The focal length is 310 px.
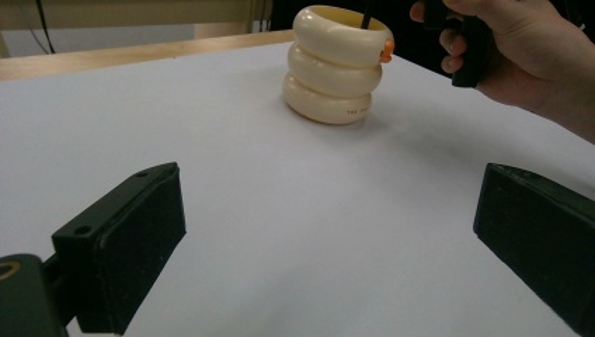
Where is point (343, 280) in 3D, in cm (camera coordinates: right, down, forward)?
(2.8, 6.9, 18.8)

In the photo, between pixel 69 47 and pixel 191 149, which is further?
pixel 69 47

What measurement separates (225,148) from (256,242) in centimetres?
10.1

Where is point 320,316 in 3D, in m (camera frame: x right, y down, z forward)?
(0.013, 0.081, 0.167)

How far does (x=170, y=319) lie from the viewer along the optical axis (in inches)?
5.92

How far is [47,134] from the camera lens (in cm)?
23.4

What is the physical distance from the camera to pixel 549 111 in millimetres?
280

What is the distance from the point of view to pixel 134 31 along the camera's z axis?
168.5cm

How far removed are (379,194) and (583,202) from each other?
0.614ft

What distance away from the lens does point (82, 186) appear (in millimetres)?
202

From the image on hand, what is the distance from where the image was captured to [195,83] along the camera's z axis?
344mm

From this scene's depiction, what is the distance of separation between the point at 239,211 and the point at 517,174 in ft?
0.551

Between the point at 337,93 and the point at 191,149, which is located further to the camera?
the point at 337,93

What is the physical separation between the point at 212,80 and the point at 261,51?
13.7cm

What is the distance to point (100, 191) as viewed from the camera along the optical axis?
202 millimetres

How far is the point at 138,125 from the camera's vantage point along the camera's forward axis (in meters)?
0.265

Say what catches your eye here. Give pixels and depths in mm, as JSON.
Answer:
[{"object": "cream ribbed ceramic cup", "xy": [337, 66], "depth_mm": 289}]
